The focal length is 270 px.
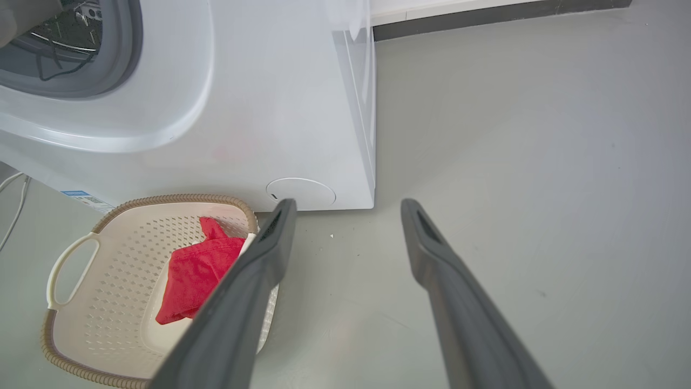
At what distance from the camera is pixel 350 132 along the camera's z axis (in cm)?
30.8

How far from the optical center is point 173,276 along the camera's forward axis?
15.38 inches

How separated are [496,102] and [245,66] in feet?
1.799

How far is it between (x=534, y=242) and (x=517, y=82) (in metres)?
0.388

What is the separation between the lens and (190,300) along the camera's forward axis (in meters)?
0.371

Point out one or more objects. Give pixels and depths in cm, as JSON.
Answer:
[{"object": "round grey rubber gasket", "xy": [132, 48], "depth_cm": 25.0}, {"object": "large white washing machine", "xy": [270, 108], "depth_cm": 28.2}]

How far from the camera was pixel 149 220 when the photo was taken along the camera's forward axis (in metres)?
0.457

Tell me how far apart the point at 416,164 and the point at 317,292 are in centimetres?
31.0

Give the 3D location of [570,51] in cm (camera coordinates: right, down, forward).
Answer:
(54.4, -33.5, 60.5)

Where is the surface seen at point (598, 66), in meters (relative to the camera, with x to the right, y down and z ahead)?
(0.575, -0.279, 0.564)

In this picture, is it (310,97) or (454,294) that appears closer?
(454,294)

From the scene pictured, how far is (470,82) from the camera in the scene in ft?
2.047

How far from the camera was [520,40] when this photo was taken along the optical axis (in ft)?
2.176

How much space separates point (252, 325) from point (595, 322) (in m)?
0.477

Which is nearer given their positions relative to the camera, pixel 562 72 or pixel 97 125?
pixel 97 125

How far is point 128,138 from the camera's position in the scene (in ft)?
1.189

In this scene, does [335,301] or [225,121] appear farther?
[335,301]

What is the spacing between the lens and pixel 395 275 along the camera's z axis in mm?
430
